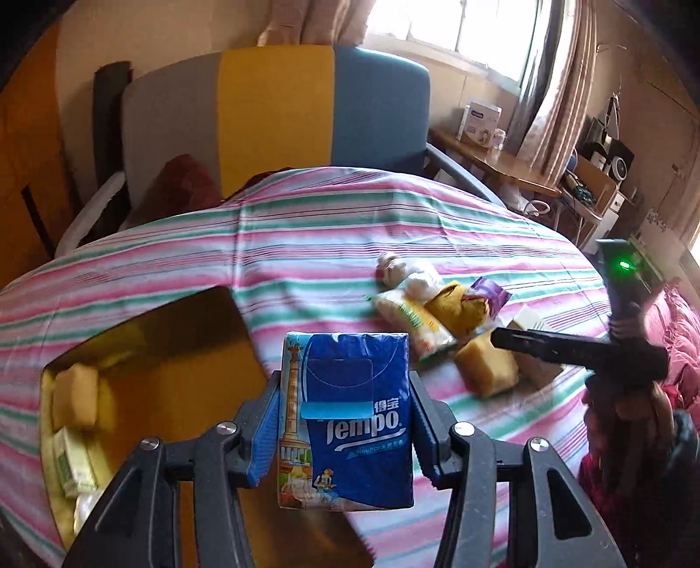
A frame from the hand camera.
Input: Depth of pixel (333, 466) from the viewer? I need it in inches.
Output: Around 3.3in.
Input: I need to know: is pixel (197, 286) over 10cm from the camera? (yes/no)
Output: Yes
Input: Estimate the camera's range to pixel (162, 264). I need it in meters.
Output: 0.330m or so.
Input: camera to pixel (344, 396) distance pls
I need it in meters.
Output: Close to 0.097m.
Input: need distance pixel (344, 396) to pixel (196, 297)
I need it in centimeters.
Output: About 20.8cm apart.
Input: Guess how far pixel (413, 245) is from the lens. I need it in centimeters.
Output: I'd estimate 41.6cm.
